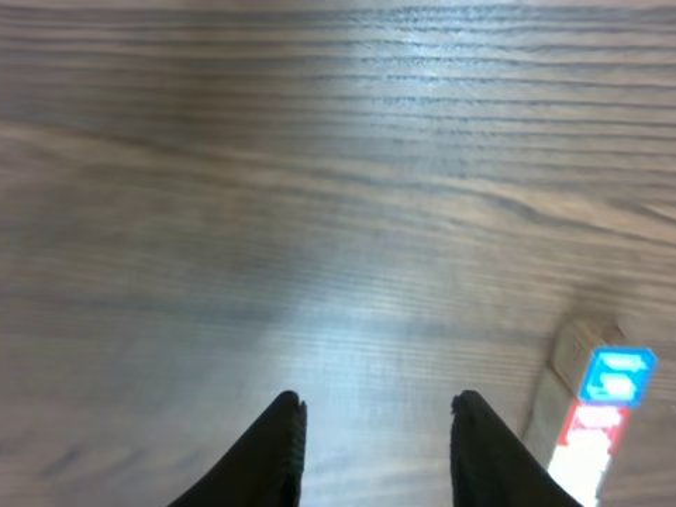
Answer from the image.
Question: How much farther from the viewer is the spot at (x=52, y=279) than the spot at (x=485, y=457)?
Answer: About 143 mm.

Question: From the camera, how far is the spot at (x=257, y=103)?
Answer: About 182 mm.

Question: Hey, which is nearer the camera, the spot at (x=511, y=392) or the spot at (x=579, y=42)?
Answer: The spot at (x=579, y=42).

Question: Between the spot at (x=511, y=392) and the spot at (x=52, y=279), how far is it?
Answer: About 230 mm.

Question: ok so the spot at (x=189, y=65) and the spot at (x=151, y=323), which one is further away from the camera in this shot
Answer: The spot at (x=151, y=323).

